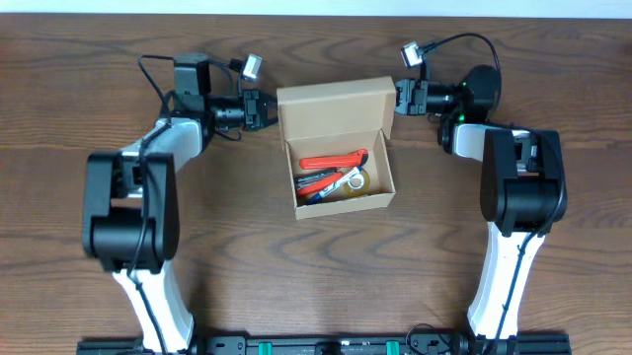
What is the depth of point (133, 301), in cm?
57.9
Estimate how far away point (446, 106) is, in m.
0.823
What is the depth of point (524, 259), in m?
0.619
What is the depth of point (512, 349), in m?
0.685
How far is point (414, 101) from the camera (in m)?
0.838
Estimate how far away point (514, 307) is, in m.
0.657
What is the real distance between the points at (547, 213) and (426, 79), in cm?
32.0
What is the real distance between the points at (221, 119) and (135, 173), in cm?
27.5
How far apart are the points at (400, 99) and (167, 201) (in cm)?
49.0
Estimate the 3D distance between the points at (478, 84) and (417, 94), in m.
0.122
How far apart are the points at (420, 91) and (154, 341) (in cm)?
60.5
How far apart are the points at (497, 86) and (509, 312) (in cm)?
35.8
